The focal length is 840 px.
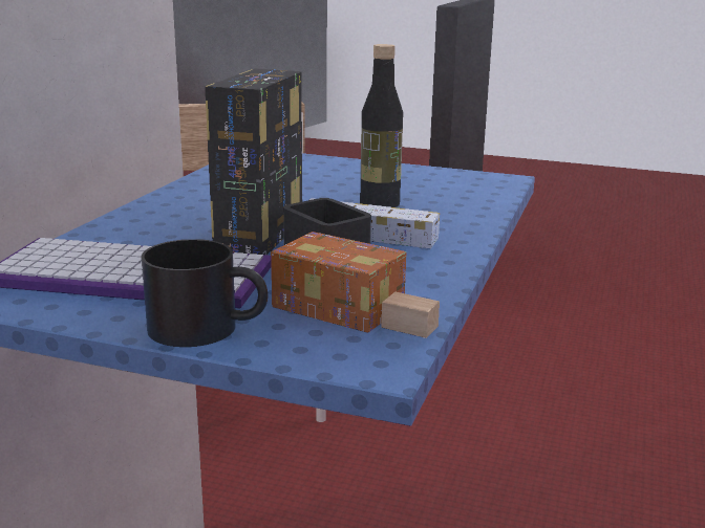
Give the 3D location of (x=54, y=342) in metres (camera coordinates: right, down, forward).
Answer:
(-0.296, 0.077, 0.833)

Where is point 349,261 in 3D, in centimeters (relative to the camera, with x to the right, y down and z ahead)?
(-0.3, -0.3, 84.6)

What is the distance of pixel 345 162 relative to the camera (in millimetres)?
1479

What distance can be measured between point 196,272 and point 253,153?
0.247 meters

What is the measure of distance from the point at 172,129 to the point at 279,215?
613 mm

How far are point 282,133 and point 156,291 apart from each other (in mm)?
334

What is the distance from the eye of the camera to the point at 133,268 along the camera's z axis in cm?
94.6

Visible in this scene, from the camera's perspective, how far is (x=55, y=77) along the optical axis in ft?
4.130

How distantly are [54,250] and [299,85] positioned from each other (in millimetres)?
370

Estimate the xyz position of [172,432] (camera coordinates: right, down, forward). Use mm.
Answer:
(-376, 352, 1753)

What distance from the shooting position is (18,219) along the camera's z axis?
1.224 m

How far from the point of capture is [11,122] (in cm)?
118.4

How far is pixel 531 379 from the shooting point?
266.4 centimetres

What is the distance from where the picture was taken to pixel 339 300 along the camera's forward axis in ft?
2.763

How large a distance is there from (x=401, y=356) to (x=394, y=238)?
314 mm

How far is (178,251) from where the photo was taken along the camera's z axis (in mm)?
853

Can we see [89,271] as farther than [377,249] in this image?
Yes

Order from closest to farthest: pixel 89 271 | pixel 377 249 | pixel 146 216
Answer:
pixel 377 249, pixel 89 271, pixel 146 216

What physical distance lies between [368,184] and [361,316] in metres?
0.420

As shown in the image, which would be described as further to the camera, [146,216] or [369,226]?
[146,216]

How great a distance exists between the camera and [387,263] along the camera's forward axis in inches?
33.19

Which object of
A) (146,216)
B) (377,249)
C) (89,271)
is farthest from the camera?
(146,216)
